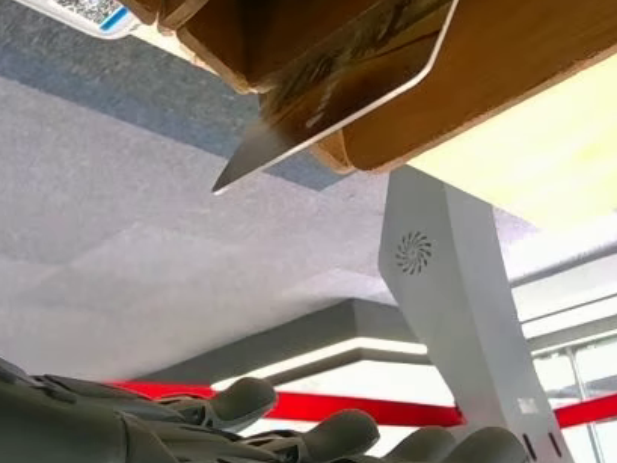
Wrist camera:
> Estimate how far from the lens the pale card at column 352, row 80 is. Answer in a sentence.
The distance from the camera to the pale card at column 352, row 80 comes out to 0.12 metres.
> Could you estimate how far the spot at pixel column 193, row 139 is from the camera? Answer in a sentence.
Along the camera's viewing axis, the spot at pixel column 193, row 139 is 2.03 metres out.
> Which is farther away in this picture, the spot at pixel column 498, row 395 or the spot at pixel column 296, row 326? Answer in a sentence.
Of the spot at pixel column 498, row 395 and the spot at pixel column 296, row 326, the more remote from the camera is the spot at pixel column 296, row 326.
